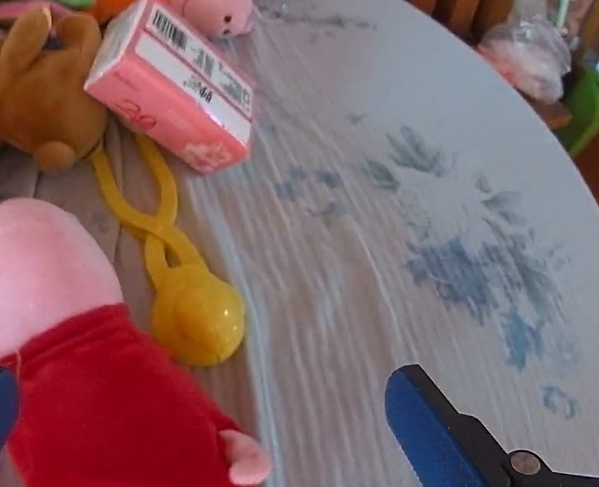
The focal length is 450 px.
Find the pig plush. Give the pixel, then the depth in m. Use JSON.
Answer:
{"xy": [96, 395], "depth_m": 0.154}

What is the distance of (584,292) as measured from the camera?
343 mm

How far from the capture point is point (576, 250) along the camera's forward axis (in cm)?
36.7

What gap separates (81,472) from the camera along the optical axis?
0.138 metres

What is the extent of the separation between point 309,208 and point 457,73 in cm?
30.3

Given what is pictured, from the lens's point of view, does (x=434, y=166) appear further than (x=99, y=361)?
Yes

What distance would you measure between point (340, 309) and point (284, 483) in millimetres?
116

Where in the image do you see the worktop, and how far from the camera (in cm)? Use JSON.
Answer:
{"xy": [392, 215], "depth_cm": 34.4}

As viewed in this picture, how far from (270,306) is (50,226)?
0.147m

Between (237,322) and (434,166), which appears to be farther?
(434,166)

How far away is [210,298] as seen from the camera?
9.38 inches

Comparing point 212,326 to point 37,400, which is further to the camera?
point 212,326

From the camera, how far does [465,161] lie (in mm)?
397

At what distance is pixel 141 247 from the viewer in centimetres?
28.5

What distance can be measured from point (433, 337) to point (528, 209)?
18.0 cm

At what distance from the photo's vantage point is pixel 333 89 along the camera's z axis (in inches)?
16.53

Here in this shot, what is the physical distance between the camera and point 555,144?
0.455 metres

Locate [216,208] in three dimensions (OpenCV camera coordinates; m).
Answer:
(-0.059, -0.025, 0.316)

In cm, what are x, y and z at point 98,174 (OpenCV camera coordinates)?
(-14.7, -5.2, 30.4)
